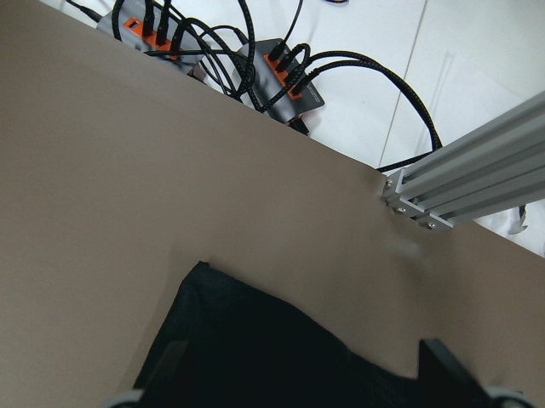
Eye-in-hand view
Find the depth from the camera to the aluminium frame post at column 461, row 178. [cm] 28.9 cm
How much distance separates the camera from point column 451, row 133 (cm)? 50.2 cm
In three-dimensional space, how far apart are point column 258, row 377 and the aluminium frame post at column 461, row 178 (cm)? 20.8 cm
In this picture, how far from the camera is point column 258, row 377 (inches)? 11.4 in
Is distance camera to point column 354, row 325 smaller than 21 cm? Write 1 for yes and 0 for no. 0
